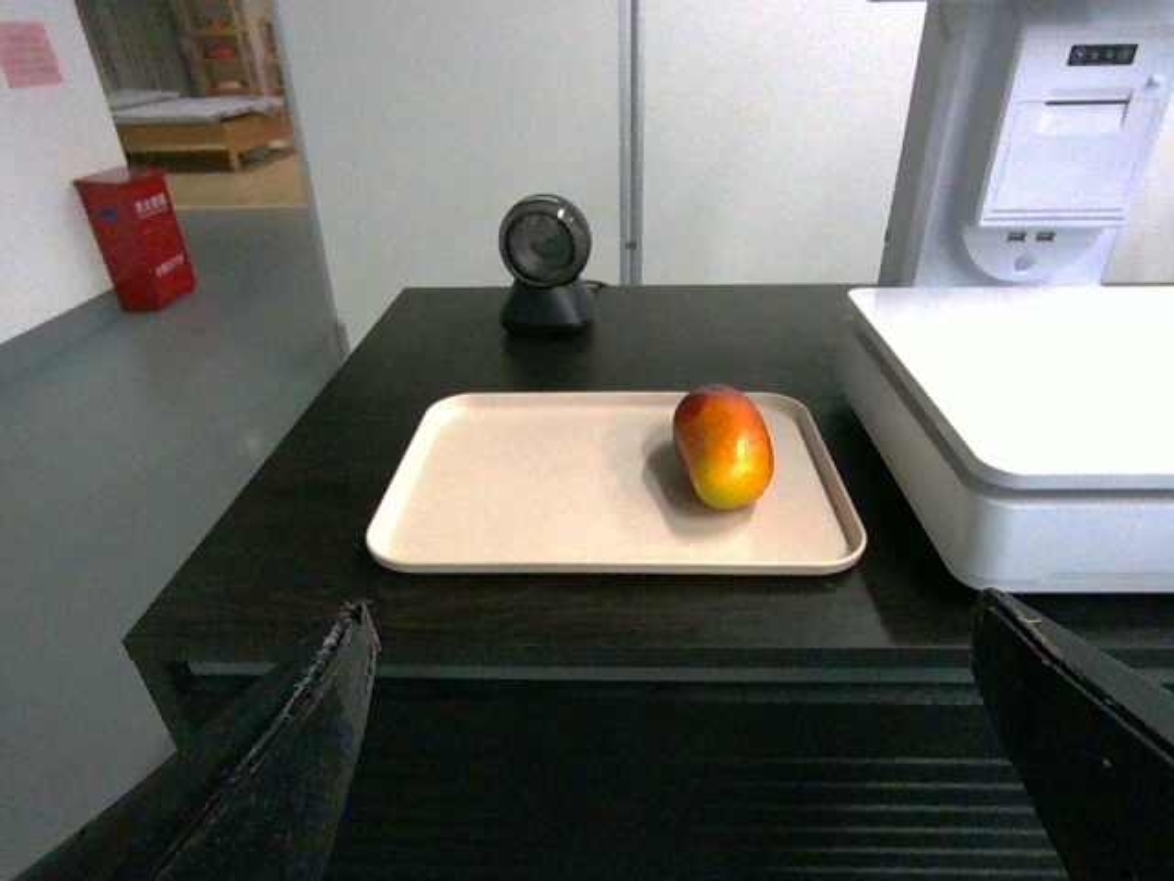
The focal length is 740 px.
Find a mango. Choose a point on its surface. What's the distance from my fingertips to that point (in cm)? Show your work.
Where the fingertips would meet: pixel (666, 626), depth ≈ 10.0 cm
Mango: pixel (721, 445), depth ≈ 46.2 cm
Ahead = object depth − fingertip depth = 46.2 − 10.0 = 36.2 cm
Right of the fingertips ≈ 6.6 cm
Down from the fingertips ≈ -3.2 cm
Distance = √(ahead² + right² + down²) = √(36.2² + 6.6² + (-3.2)²) = 36.9 cm
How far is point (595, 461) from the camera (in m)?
0.539
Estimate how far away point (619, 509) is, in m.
0.488
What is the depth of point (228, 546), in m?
0.463
